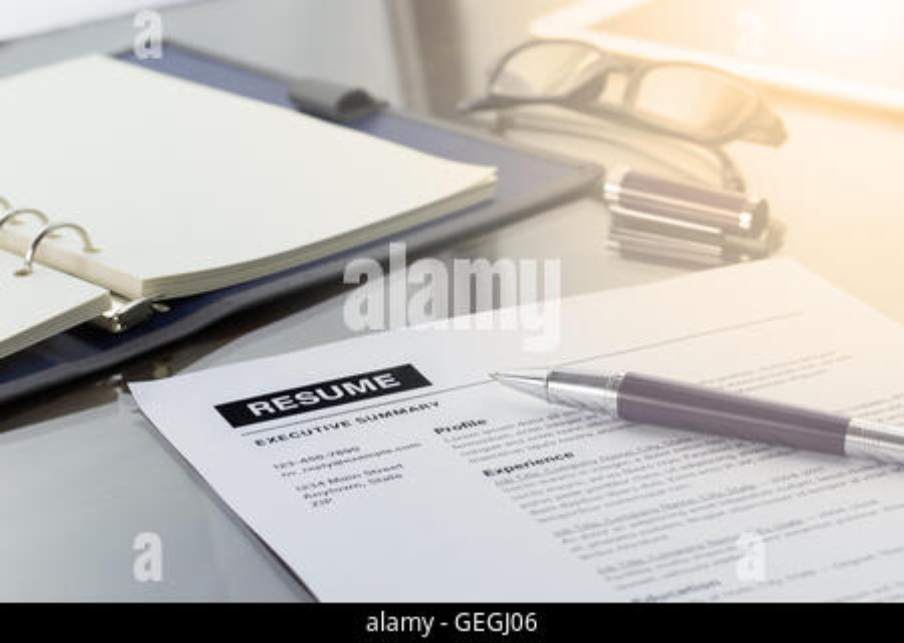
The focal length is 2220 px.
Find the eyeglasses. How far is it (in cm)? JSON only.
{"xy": [633, 93], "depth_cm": 87.1}
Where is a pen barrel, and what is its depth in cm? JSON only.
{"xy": [728, 414], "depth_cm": 63.7}
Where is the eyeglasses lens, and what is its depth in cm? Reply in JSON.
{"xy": [692, 101], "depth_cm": 85.3}
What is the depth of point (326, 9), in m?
1.034
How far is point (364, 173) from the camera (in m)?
0.795
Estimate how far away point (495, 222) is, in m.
0.782
